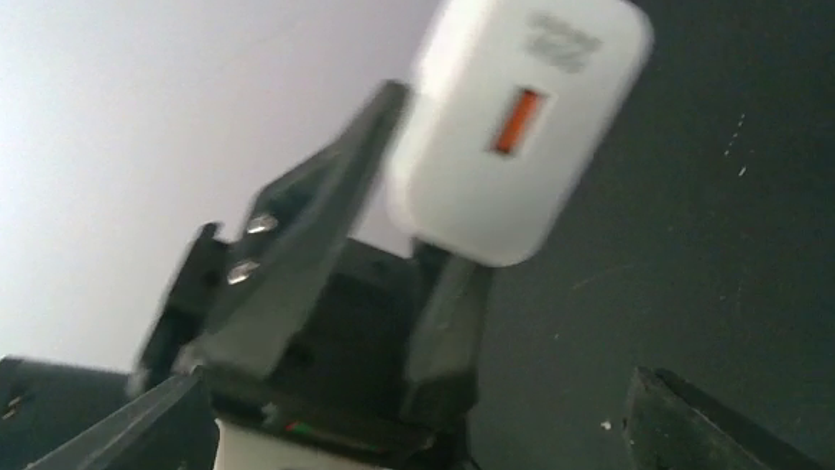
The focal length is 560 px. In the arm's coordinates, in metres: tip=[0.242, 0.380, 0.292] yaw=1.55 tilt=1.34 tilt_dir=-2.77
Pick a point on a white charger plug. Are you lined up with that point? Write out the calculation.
White charger plug: at (532, 56)
Going straight down, the gripper lands: right of the picture
Gap right in the picture ≈ 0.041 m (as if seen from straight overhead; perspective puts the point's pixel left of the landing spot)
Gap up in the picture ≈ 0.045 m
Picture right, in the arm's axes = (cos(yaw), sin(yaw)) = (cos(1.55), sin(1.55)) = (0.021, 1.000)
Picture up, in the arm's axes = (-sin(yaw), cos(yaw)) = (-1.000, 0.021)
Move = gap right × picture right + gap up × picture up = 0.041 × (0.021, 1.000) + 0.045 × (-1.000, 0.021) = (-0.044, 0.042) m
Target = tip + move = (0.242, 0.380) + (-0.044, 0.042) = (0.198, 0.422) m
Distance to move = √((-0.044)² + 0.042²) = 0.061 m
Lined up (within 0.02 m)? 0.061 ≥ 0.02, so no
